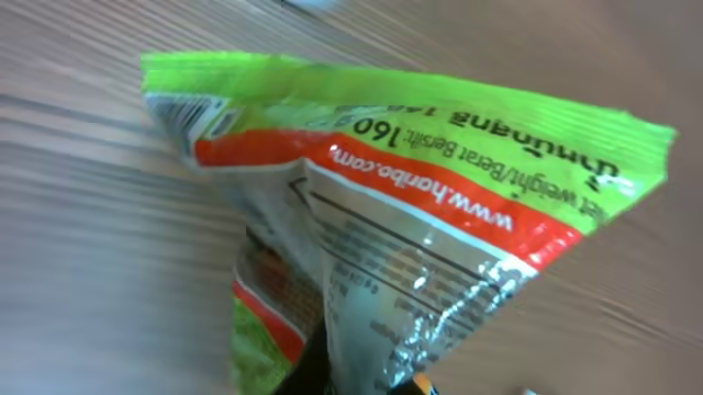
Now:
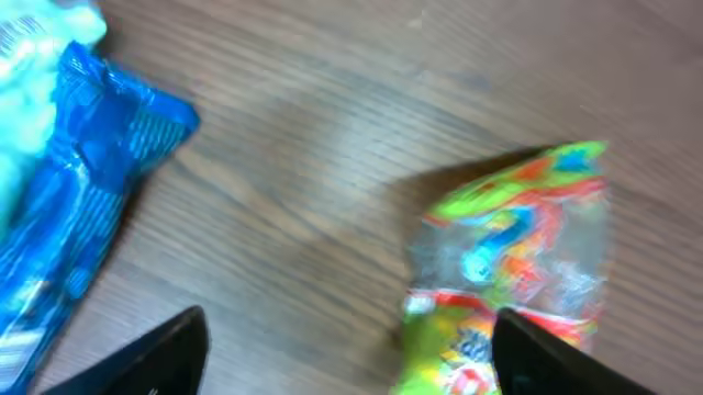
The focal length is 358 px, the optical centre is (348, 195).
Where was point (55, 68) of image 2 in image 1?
out of view
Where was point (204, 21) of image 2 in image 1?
out of view
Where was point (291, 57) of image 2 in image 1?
out of view
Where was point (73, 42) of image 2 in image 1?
out of view
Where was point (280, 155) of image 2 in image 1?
out of view
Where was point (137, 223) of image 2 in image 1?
out of view
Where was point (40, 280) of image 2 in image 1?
out of view
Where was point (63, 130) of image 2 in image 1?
out of view
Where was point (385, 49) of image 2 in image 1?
[92, 123]
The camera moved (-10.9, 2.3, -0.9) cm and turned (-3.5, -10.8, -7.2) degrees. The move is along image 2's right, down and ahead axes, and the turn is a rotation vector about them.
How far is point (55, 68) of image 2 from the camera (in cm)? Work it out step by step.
In image 1: out of view, so can't triangulate
Estimated depth ≈ 16.2 cm
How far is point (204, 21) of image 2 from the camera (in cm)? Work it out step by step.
In image 1: out of view, so can't triangulate
Estimated depth ≈ 19.2 cm
